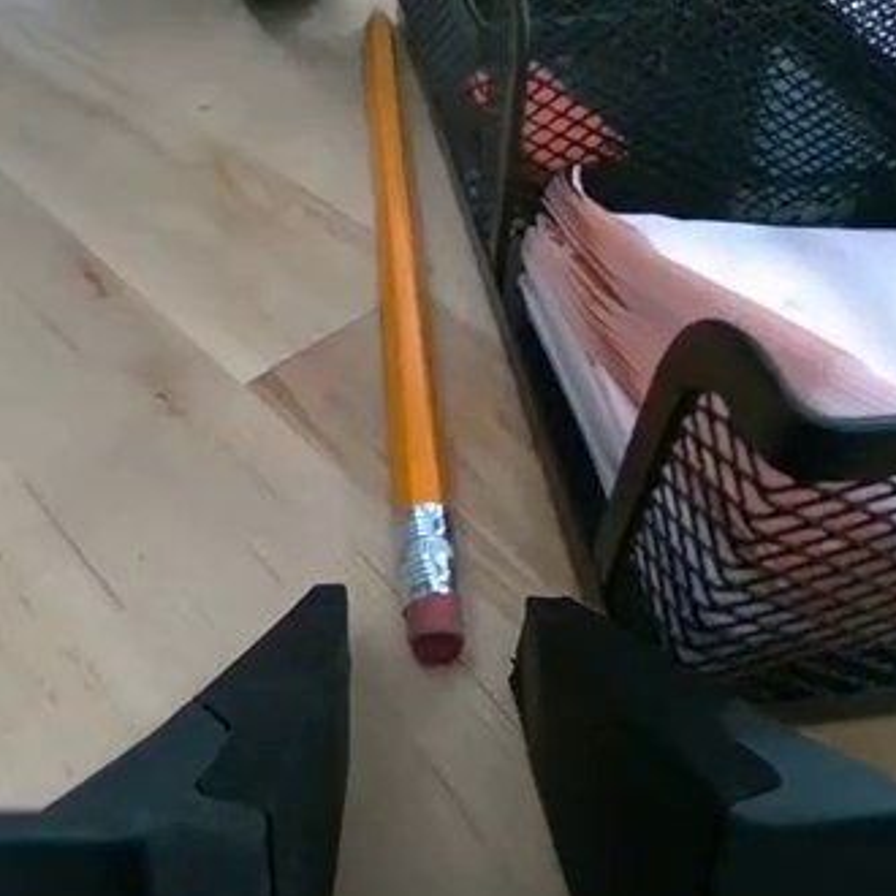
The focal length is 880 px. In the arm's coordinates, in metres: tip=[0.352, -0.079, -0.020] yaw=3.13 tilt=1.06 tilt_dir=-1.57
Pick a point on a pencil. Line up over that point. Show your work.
Pencil: at (414, 443)
Going straight down, the gripper lands at: (445, 617)
Gap right in the image ≈ -0.003 m
Gap up in the image ≈ 0.019 m
Image right, in the arm's axes = (cos(yaw), sin(yaw)) = (cos(3.13), sin(3.13)) = (-1.000, 0.012)
Image up, in the arm's axes = (-sin(yaw), cos(yaw)) = (-0.012, -1.000)
Move = gap right · image right + gap up · image up = -0.003 · (-1.000, 0.012) + 0.019 · (-0.012, -1.000) = (0.003, -0.019) m
Goal = tip + move = (0.352, -0.079) + (0.003, -0.019) = (0.355, -0.098) m
Distance to move = √(0.003² + (-0.019)²) = 0.019 m
Lined up already (within 0.02 m)? 0.019 < 0.02, so yes
